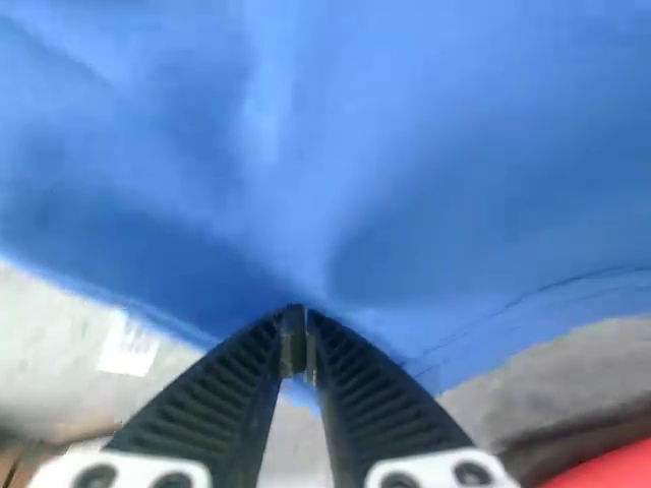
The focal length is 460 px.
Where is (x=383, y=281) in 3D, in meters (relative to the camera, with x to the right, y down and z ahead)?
(0.015, 0.011, 0.138)

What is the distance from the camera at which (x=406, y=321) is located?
146mm

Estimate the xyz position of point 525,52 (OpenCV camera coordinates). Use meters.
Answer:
(0.042, -0.042, 0.101)

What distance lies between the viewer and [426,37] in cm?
10.1

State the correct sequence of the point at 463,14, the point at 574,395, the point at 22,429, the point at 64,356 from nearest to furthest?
the point at 463,14 → the point at 574,395 → the point at 64,356 → the point at 22,429

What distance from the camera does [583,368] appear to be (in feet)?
0.527

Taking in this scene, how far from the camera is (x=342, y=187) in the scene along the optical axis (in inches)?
4.79

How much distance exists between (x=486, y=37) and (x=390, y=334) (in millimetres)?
91

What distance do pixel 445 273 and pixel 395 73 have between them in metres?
0.059

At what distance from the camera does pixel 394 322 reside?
0.147 metres

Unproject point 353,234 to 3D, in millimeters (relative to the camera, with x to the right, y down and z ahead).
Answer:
(5, -3, 129)

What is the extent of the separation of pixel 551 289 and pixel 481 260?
0.023 metres

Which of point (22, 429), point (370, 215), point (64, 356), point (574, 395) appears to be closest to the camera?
point (370, 215)

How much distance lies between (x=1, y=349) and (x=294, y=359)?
0.550 ft

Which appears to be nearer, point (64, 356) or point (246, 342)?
point (246, 342)

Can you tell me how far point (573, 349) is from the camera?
15.6 cm

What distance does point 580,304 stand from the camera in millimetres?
135

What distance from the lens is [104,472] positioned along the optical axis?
7.2 centimetres

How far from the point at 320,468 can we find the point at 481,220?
16.7 centimetres

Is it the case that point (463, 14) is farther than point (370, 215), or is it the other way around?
point (370, 215)

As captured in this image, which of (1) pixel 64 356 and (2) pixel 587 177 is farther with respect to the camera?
(1) pixel 64 356

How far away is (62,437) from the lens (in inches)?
10.17

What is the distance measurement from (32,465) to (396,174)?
11.96 inches
